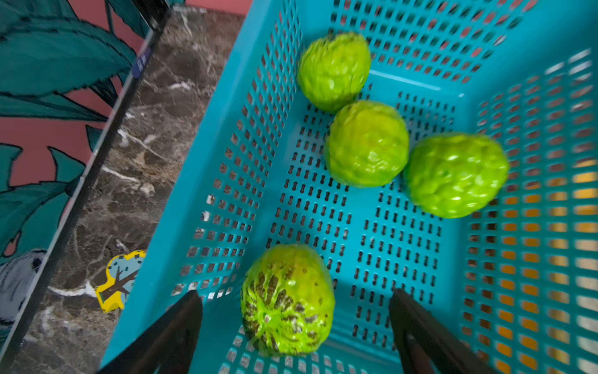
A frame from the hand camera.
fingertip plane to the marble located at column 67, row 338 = 5.0 cm
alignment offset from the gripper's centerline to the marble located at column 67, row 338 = Left by 21.0 cm and down by 12.2 cm
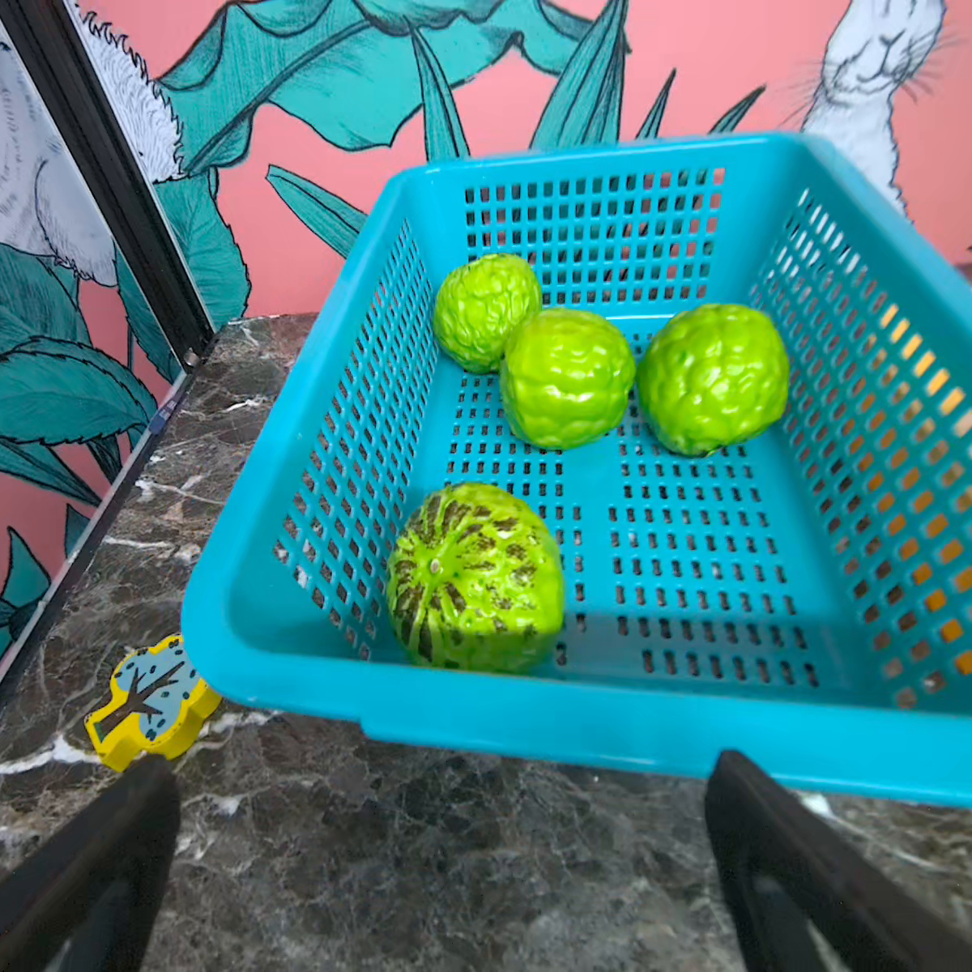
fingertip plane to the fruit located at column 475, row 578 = 9.3 cm
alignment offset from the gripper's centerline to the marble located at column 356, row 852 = Left by 3.0 cm and down by 12.1 cm
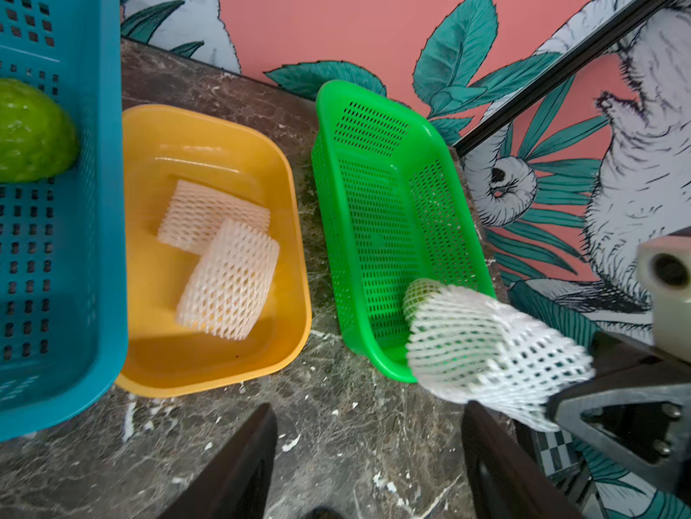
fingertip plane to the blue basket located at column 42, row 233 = 15.7 cm
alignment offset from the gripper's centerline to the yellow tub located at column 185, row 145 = Left by 19.5 cm and up by 4.2 cm
